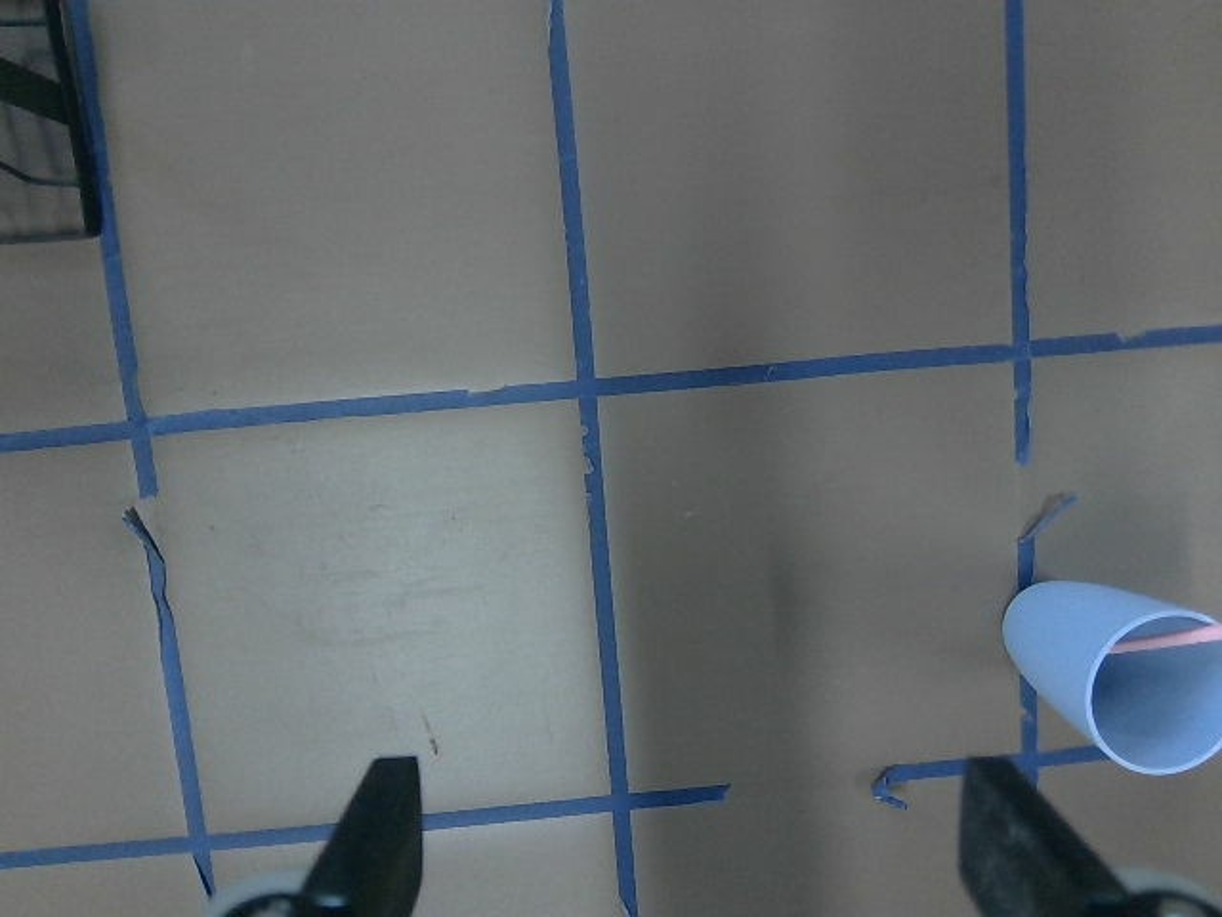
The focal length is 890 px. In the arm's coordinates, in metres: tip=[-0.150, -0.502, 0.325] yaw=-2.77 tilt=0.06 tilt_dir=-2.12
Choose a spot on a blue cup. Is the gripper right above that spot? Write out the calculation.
Blue cup: at (1148, 705)
Spot straight below the gripper: (614, 521)
Offset right in the picture ≈ 0.268 m
Offset up in the picture ≈ -0.096 m
Picture right, in the arm's axes = (cos(yaw), sin(yaw)) = (cos(-2.77), sin(-2.77)) = (-0.932, -0.363)
Picture up, in the arm's axes = (-sin(yaw), cos(yaw)) = (0.363, -0.932)
Move = offset right × picture right + offset up × picture up = 0.268 × (-0.932, -0.363) + (-0.096) × (0.363, -0.932) = (-0.285, -0.008) m
Target = tip + move = (-0.150, -0.502) + (-0.285, -0.008) = (-0.435, -0.510) m
Length of the move = √((-0.285)² + (-0.008)²) = 0.285 m
Lined up (within 0.02 m)? 0.285 ≥ 0.02, so no
